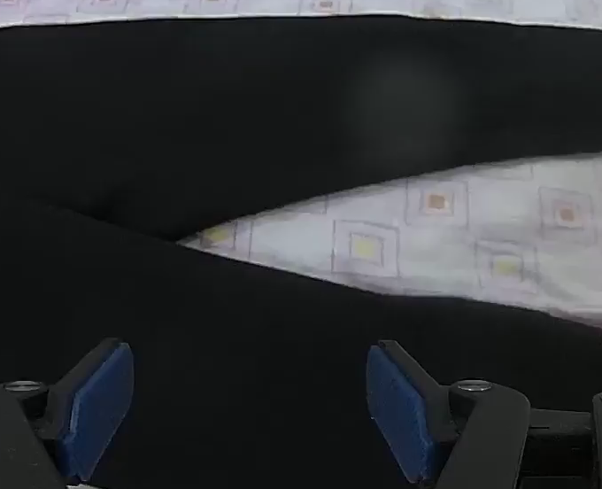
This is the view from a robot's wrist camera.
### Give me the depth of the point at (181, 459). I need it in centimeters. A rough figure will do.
It's 32cm away.

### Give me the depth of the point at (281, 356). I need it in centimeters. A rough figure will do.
It's 34cm away.

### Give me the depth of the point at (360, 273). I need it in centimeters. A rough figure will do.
It's 37cm away.

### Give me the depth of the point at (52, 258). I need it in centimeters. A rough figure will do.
It's 36cm away.

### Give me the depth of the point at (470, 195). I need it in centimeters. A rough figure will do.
It's 39cm away.

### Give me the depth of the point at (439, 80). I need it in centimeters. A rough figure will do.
It's 43cm away.

